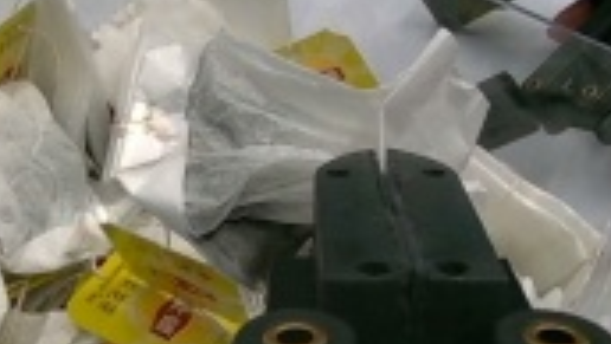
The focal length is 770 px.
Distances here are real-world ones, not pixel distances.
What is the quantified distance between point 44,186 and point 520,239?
111mm

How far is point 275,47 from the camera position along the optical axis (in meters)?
0.209

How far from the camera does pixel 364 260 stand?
8.4 cm

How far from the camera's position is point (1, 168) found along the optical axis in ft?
0.559

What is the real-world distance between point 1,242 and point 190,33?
0.239 feet

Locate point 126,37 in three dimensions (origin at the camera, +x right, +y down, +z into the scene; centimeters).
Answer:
(-4.4, -3.3, 19.0)

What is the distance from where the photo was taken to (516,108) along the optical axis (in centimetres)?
20.6

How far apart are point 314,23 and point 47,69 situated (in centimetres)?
7.1

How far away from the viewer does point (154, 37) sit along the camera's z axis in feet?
0.627

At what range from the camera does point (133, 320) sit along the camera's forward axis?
0.149 metres

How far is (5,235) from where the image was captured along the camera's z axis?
0.532 ft

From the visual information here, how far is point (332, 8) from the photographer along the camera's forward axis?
209 millimetres

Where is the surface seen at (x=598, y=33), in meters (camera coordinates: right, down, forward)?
(0.098, -0.046, 0.259)

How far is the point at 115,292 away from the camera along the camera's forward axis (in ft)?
0.500

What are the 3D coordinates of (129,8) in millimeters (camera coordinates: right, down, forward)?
(-45, -42, 198)

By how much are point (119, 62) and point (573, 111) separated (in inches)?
4.51
